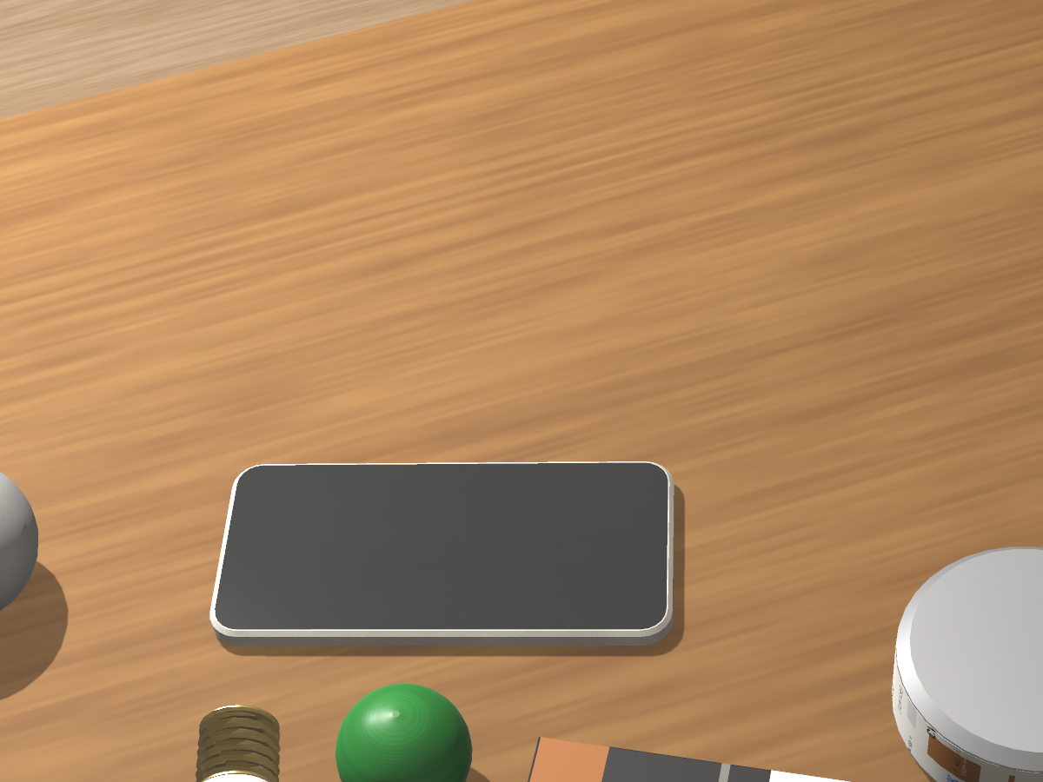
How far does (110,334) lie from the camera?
865mm

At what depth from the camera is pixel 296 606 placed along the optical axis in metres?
0.760

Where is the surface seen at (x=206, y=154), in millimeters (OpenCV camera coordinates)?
(-131, -98, 931)

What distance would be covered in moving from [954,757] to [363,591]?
20.7 cm

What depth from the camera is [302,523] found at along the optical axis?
0.784 m

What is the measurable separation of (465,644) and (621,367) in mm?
136

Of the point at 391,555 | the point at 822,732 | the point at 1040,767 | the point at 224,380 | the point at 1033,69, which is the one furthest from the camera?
the point at 1033,69

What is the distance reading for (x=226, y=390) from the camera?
0.841m

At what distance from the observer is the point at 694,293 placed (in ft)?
2.810

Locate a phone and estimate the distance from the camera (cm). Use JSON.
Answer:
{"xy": [448, 554], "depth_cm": 77.0}

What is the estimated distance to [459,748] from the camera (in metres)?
0.691

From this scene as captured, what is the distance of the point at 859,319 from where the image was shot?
33.11 inches

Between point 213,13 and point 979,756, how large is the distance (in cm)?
148.0

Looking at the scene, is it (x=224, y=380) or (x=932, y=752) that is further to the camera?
(x=224, y=380)

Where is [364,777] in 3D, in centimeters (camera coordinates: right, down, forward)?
(-4.8, 11.8, 68.5)

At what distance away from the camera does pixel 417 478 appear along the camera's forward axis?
794 millimetres

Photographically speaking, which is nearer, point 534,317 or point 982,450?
point 982,450

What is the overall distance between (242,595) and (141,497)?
6.8cm
